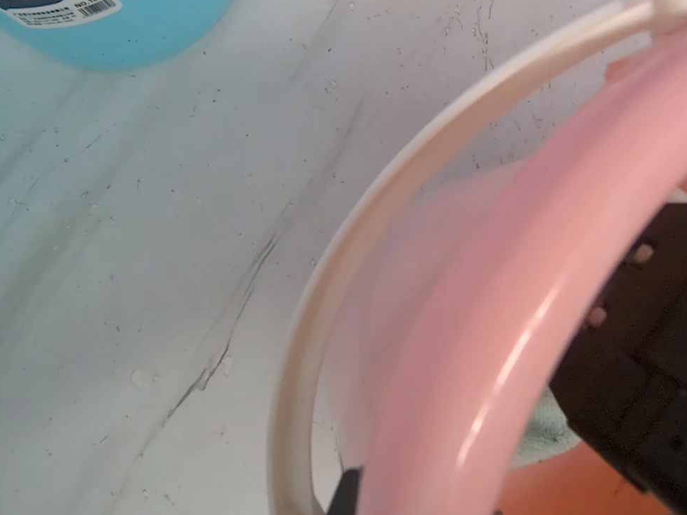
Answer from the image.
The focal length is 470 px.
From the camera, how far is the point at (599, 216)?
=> 0.057 m
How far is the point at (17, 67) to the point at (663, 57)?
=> 0.409 m
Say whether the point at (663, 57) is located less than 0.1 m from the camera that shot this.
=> yes
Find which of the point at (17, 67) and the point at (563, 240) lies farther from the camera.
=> the point at (17, 67)
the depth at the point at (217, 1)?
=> 0.310 m
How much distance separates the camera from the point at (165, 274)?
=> 0.318 m
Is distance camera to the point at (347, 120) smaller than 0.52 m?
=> yes
